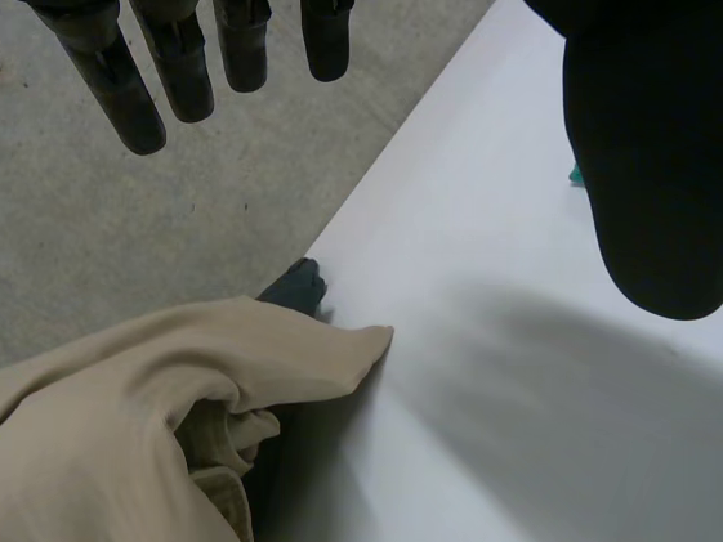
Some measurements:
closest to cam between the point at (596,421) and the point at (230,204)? The point at (596,421)
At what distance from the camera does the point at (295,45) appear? 62.1 centimeters
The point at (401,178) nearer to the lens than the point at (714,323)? No
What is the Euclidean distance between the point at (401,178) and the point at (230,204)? 22.9 centimeters
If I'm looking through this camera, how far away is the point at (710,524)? 15.2 centimeters
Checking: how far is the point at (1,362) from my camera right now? 59.1 centimeters
